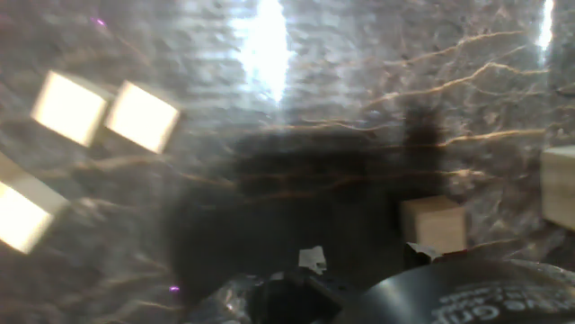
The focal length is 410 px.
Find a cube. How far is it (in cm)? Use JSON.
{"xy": [432, 215], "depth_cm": 26.0}
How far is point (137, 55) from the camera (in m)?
0.259
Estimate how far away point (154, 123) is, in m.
0.238
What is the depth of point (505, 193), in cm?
29.4
